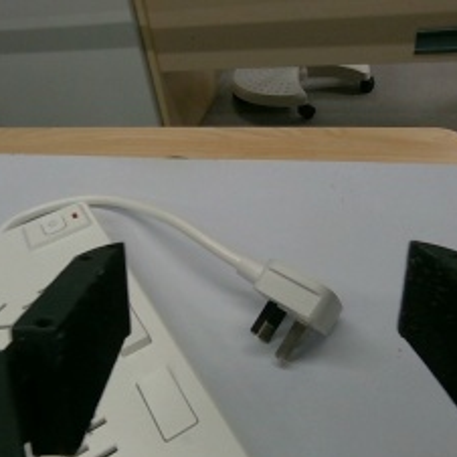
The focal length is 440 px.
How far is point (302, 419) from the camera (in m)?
0.182
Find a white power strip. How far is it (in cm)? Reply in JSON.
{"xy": [160, 439], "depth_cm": 15.7}
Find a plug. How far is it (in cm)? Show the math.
Pixel: (302, 300)
Edge pixels: (259, 275), (310, 330)
Apparent size = √((310 − 259)² + (330 − 275)²) = 75 px
Real size ≈ 3.3 cm
Depth = focal length × real size ÷ apparent size = 440 × 3.3 ÷ 75 = 19.4 cm
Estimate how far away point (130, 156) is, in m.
0.402
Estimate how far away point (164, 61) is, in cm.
134.4
